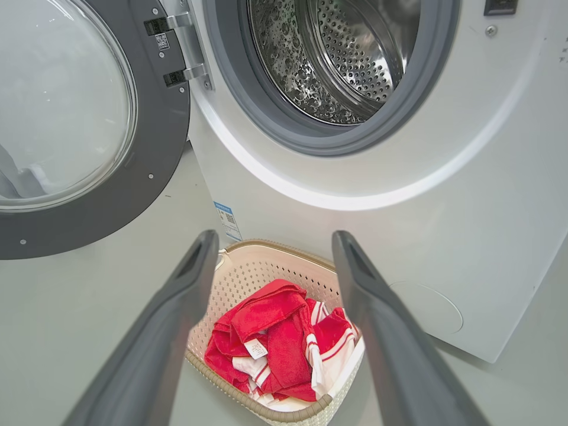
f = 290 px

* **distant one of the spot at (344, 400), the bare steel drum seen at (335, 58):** The bare steel drum seen at (335, 58)
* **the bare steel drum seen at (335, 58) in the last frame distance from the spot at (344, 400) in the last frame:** 63.5 centimeters
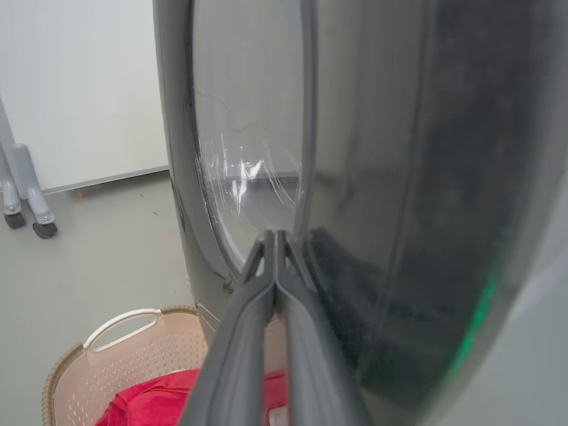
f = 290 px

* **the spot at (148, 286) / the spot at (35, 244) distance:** 34.4 centimeters
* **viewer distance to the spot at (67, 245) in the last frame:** 68.4 centimeters
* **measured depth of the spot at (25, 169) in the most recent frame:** 81.2 centimeters
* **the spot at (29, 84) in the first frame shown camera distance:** 27.3 centimeters
